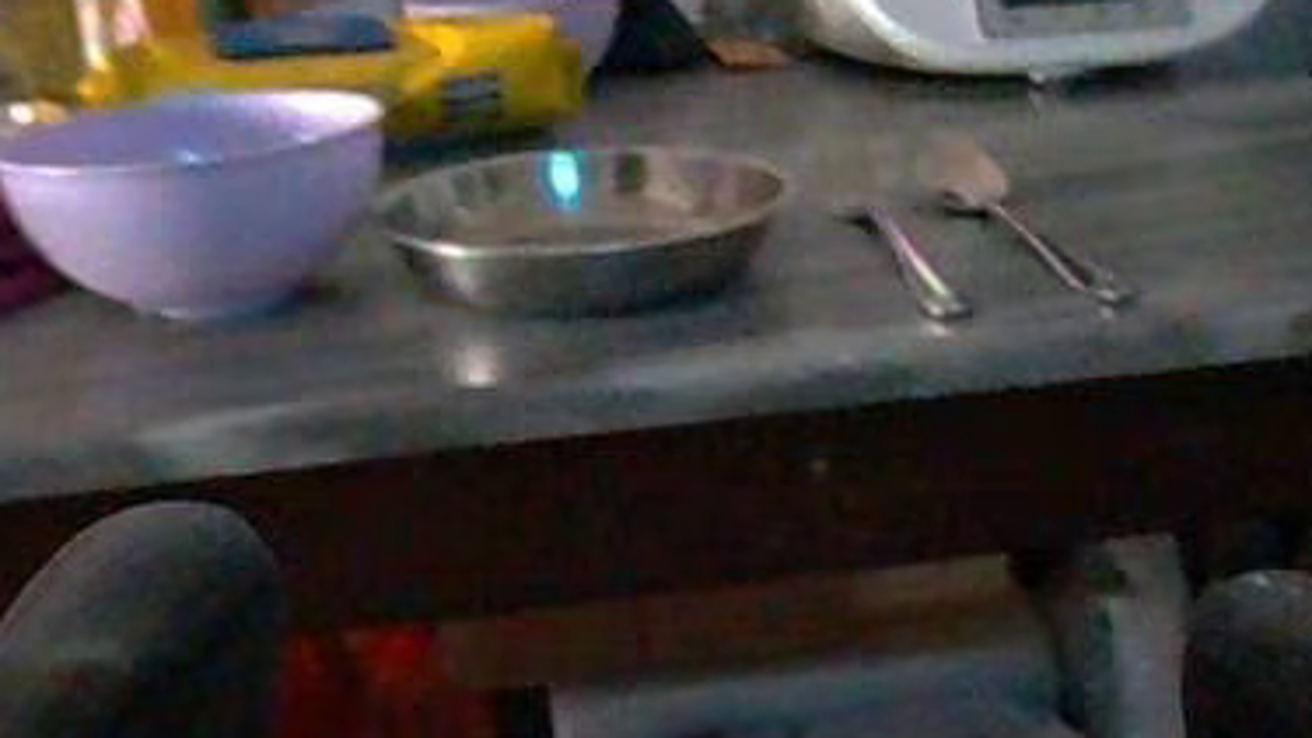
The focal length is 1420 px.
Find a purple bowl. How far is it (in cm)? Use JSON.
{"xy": [190, 208], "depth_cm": 46.7}
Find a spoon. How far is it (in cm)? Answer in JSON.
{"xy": [974, 183], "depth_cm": 58.1}
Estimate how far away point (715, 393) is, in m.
0.434
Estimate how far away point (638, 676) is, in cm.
102.4
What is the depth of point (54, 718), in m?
0.071
